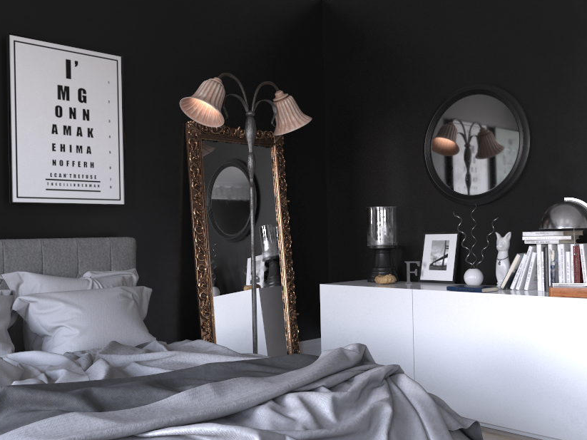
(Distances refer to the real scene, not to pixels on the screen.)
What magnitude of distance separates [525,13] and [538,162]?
1082 millimetres

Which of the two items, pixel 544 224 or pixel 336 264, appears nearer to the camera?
pixel 544 224

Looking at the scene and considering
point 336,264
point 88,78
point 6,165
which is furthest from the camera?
point 336,264

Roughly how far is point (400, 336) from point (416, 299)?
0.32 meters

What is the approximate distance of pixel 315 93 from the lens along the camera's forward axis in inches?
234

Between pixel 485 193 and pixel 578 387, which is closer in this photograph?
pixel 578 387

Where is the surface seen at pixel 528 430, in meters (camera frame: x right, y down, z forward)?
(1.43, 1.29, 3.81)

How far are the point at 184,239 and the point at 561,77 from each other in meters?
2.98

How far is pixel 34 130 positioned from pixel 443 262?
309cm

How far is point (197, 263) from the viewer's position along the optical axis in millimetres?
4825

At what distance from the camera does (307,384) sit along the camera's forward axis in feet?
7.97

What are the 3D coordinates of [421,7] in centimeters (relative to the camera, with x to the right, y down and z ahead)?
(105, -175, 520)

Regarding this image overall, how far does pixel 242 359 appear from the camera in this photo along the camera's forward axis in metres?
2.93

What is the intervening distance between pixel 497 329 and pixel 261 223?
2164 mm

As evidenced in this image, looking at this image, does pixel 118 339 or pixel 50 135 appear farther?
pixel 50 135

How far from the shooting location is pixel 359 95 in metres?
5.70

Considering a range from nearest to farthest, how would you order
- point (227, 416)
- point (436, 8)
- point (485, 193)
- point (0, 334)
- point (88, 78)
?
point (227, 416) < point (0, 334) < point (88, 78) < point (485, 193) < point (436, 8)

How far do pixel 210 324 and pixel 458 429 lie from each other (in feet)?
8.56

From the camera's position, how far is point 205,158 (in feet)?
16.4

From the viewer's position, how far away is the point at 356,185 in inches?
225

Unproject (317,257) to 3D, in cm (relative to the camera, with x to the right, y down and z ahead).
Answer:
(23, 35, 588)

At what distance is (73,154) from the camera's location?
4.28m

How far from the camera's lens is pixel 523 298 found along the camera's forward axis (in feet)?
12.6
